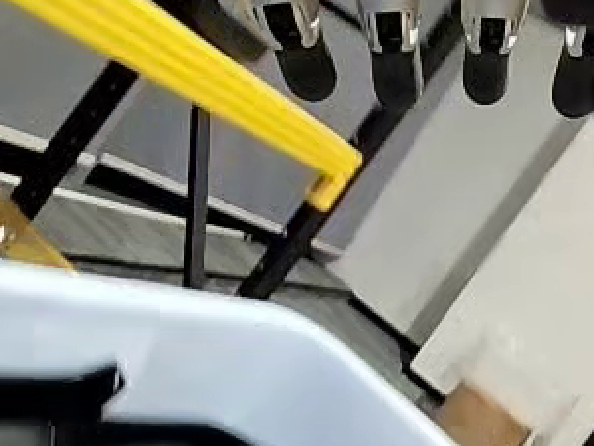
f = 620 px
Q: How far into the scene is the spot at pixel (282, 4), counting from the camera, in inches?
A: approx. 6.1 in
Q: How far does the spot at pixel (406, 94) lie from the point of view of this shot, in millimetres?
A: approx. 204 mm
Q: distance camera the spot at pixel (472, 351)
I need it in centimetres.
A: approx. 132.8 cm
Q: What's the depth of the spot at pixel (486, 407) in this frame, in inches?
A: approx. 45.5 in
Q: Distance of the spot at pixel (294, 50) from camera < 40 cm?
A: yep
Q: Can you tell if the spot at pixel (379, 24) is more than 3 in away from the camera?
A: yep
